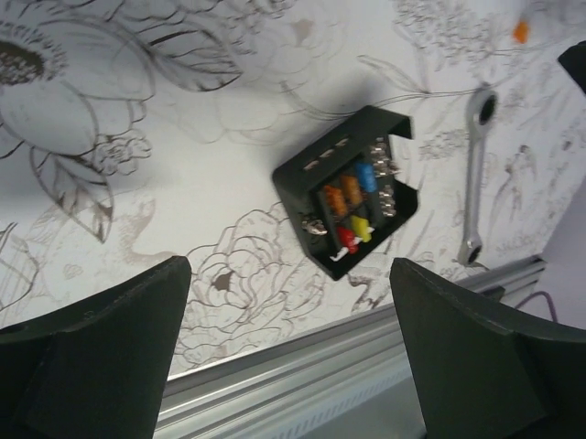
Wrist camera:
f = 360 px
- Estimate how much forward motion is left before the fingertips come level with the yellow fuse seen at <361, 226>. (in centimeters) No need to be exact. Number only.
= 7
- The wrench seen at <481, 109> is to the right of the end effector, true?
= yes
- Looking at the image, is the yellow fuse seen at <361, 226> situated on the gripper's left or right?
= right
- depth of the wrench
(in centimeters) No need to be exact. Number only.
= 30
